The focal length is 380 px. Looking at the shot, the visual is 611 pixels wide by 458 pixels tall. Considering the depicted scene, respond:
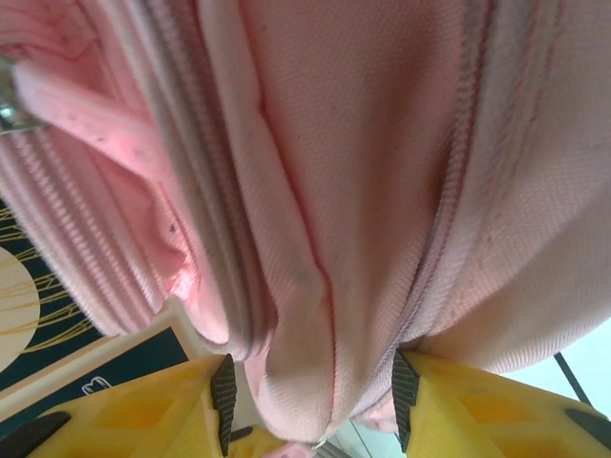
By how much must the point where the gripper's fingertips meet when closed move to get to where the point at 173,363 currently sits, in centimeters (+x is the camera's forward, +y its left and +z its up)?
(60.4, 24.7, -20.7)

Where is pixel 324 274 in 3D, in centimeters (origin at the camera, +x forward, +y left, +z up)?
(8.0, -0.4, -0.9)

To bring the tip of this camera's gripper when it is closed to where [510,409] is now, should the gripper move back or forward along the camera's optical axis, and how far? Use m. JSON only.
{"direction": "back", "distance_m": 0.029}

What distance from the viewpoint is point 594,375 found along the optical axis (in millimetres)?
138

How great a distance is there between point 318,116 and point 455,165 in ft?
0.087

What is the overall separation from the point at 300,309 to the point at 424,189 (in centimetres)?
3.6

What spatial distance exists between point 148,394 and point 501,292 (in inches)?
2.97

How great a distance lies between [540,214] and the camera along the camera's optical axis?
0.240 feet

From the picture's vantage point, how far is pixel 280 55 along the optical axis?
0.207 feet

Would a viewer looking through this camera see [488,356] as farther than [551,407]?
Yes

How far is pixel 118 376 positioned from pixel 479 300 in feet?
2.399

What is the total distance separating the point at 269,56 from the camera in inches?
2.50

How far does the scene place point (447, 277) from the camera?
78mm

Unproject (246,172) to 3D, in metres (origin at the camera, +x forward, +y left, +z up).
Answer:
(0.069, 0.011, 0.011)

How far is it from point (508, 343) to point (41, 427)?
94mm

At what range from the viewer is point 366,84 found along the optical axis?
65mm

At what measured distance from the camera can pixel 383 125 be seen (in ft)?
0.228

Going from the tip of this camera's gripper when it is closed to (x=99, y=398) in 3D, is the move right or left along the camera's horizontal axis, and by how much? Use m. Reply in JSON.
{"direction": "left", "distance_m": 0.040}

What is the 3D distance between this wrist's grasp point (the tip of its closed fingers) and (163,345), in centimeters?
68.5

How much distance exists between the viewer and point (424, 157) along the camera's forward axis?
0.071 metres

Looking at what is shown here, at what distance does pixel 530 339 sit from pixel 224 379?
71mm

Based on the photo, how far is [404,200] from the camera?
0.248 ft

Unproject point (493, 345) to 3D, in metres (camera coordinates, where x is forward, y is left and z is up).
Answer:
(0.087, -0.043, -0.026)
